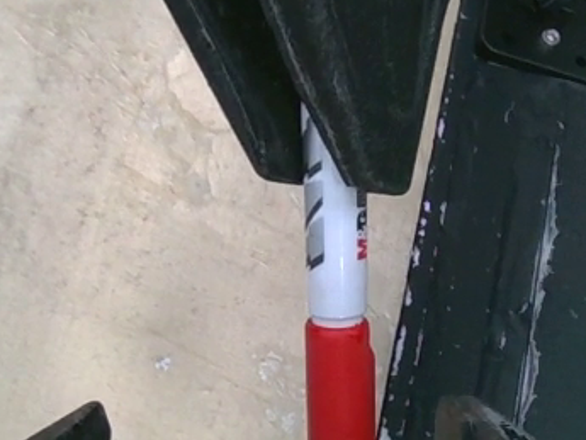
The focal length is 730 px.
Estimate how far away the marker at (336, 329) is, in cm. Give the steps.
Actual span ≈ 1.0 cm
Endpoints: (305, 330), (366, 329)
Span in the image = √((366 - 305)² + (330 - 329)²) = 61 px
Depth = focal length × actual span / span in the image = 730 × 1.0 / 61 = 12.0 cm
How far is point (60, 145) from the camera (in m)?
0.325
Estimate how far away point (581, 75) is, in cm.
37.4
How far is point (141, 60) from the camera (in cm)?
34.2
